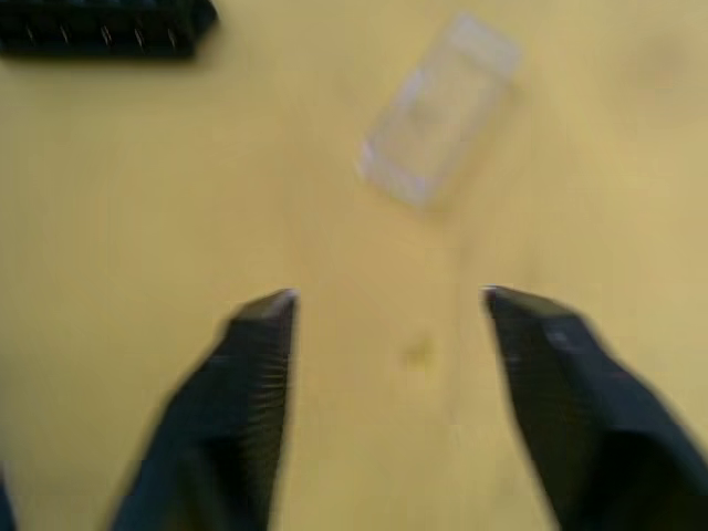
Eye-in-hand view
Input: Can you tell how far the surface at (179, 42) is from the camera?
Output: About 0.195 meters
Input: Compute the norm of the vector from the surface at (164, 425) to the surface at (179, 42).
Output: About 0.189 meters
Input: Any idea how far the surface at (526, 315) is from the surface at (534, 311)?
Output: About 0.002 meters
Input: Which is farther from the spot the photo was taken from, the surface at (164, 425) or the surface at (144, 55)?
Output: The surface at (144, 55)
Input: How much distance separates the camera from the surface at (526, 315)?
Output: About 0.079 meters
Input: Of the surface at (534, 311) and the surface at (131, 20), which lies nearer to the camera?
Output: The surface at (534, 311)
